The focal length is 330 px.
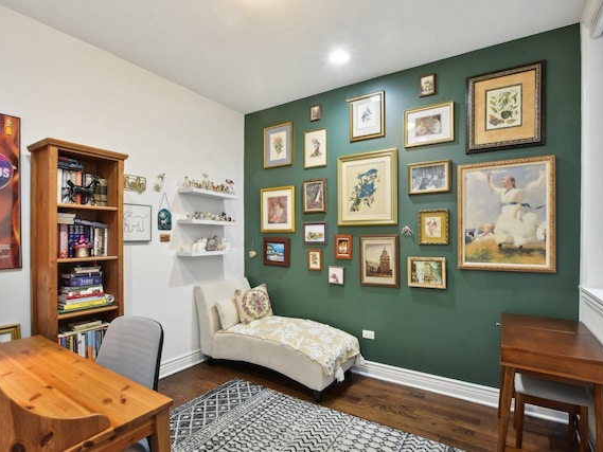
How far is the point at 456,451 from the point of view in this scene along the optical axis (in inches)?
80.2

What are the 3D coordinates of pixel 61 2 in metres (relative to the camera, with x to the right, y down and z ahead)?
(-1.56, -1.45, 2.15)

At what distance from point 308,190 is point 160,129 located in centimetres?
158

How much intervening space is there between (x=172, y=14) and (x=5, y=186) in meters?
1.60

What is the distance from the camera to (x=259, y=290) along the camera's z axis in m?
3.64

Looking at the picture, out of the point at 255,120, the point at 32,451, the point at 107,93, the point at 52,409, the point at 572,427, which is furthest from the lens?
the point at 255,120

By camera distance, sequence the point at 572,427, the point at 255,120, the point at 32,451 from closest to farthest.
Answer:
the point at 32,451 < the point at 572,427 < the point at 255,120

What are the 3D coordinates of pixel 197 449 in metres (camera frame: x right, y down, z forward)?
(-0.65, 1.41, 2.08)

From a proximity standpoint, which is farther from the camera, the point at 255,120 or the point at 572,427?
the point at 255,120

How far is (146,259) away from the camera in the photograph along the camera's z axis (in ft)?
9.95

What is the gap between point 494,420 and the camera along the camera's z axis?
238cm

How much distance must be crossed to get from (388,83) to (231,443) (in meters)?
3.18

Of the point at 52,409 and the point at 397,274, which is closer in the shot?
the point at 52,409

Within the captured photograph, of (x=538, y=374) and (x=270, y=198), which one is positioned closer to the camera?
(x=538, y=374)

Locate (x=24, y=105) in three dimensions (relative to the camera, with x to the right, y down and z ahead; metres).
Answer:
(-1.91, -0.84, 2.28)

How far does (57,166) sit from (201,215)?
141 cm

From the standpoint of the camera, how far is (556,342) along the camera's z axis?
1831mm

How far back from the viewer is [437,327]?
284 cm

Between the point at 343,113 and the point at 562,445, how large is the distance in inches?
122

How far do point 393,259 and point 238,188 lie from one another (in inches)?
80.6

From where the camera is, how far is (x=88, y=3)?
215 centimetres

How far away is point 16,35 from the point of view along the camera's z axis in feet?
7.36

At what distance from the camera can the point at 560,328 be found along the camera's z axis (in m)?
2.10
